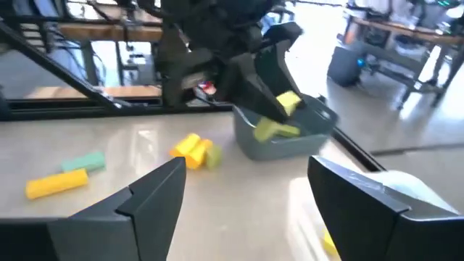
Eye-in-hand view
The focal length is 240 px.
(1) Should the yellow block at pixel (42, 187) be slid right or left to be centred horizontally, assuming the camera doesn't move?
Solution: Right
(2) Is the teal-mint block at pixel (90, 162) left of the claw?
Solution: Yes
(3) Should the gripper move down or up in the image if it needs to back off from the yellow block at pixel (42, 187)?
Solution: Up
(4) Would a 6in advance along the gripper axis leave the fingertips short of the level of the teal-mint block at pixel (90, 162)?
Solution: Yes
